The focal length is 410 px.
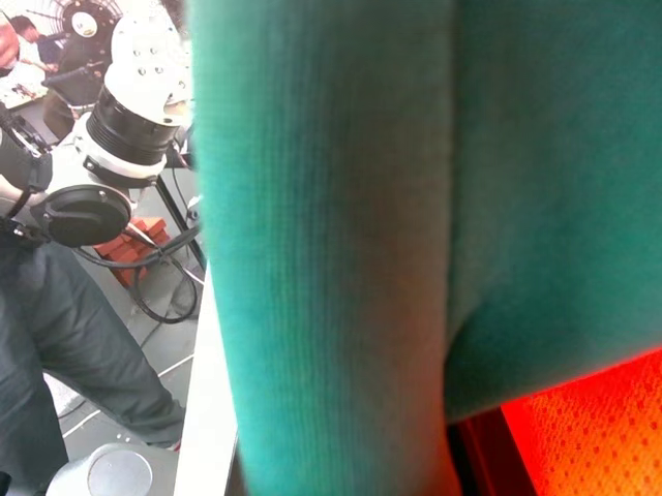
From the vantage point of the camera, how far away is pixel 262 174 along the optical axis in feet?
0.159

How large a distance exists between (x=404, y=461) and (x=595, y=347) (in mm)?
39

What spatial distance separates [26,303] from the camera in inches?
24.06

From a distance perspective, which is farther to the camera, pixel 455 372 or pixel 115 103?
pixel 115 103

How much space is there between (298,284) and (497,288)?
32 mm

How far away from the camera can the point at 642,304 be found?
0.066 metres

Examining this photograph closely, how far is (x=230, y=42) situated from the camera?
0.147 ft

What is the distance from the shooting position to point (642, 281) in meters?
0.064

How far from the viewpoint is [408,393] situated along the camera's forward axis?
0.186ft

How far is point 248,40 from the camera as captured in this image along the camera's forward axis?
44mm

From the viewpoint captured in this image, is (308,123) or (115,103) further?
(115,103)

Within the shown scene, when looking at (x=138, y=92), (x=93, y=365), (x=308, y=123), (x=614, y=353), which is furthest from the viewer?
(x=93, y=365)

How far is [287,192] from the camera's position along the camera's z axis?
0.160ft

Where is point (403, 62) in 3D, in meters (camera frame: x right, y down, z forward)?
(0.009, -0.021, 0.046)

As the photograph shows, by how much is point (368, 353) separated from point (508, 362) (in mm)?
28

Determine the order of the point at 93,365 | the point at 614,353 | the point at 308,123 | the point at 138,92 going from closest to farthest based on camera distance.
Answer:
the point at 308,123
the point at 614,353
the point at 138,92
the point at 93,365

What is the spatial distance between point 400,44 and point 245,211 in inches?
1.04

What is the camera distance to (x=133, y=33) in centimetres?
23.5

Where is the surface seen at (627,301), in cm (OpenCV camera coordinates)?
(4.9, 0.9, 6.6)

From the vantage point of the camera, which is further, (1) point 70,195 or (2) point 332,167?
(1) point 70,195

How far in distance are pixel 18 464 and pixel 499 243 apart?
2.759ft

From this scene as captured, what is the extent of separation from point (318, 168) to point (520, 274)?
3.7 centimetres

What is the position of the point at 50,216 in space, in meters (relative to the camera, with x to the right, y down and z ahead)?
(-0.196, -0.022, 0.287)
